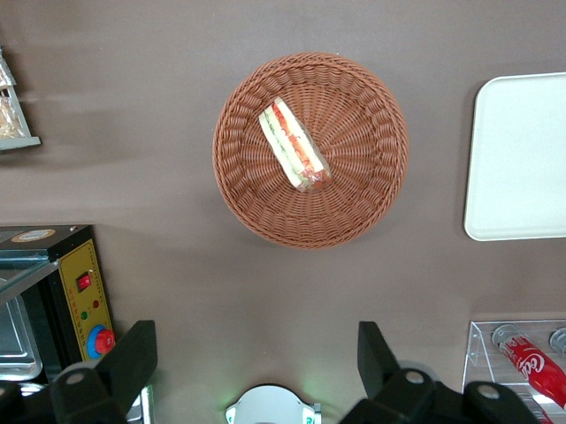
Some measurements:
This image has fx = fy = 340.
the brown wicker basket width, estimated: 0.288 metres
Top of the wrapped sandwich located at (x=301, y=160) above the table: 0.132 metres
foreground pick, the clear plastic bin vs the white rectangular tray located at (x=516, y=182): The white rectangular tray
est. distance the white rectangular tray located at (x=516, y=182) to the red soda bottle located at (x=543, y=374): 0.306 metres
